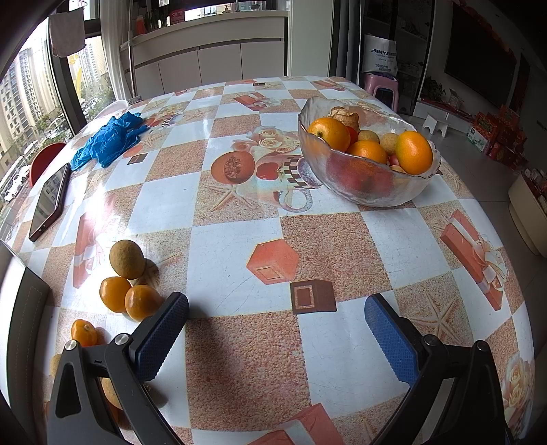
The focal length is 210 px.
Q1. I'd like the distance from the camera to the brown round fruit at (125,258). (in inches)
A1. ~4.2 inches

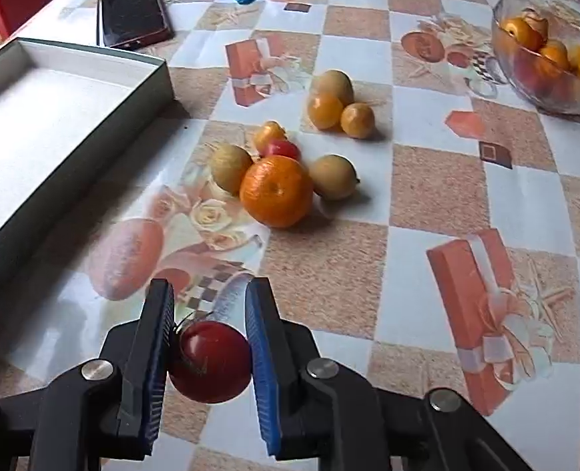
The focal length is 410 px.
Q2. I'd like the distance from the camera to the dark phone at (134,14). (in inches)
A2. ~14.4 inches

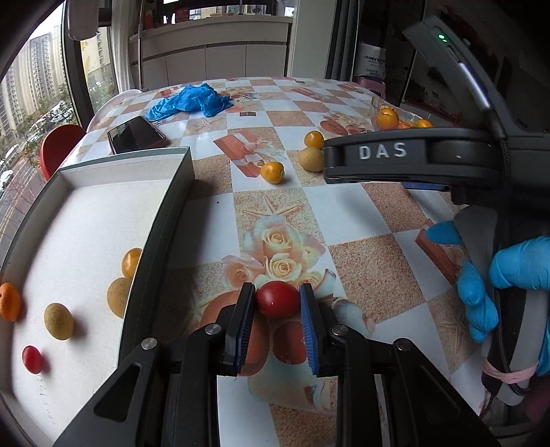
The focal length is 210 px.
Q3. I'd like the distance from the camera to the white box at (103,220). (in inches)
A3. ~5.9 inches

